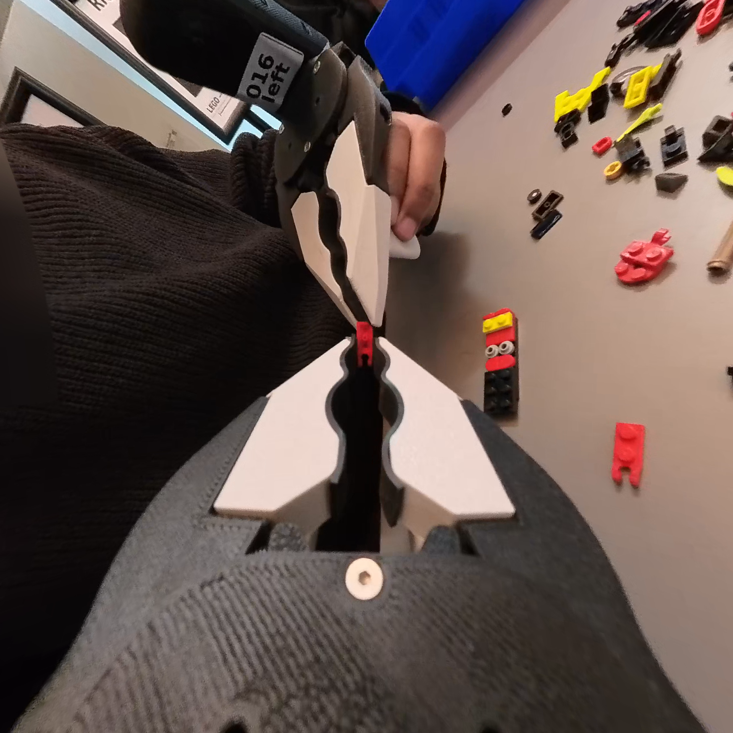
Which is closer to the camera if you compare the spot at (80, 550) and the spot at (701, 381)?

the spot at (701, 381)

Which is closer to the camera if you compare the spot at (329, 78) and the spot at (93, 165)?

the spot at (329, 78)

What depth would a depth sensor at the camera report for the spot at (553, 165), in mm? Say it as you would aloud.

one hundred ninety-six millimetres

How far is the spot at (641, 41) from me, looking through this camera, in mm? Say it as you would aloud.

one hundred seventy-seven millimetres

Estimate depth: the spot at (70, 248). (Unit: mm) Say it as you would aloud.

two hundred five millimetres

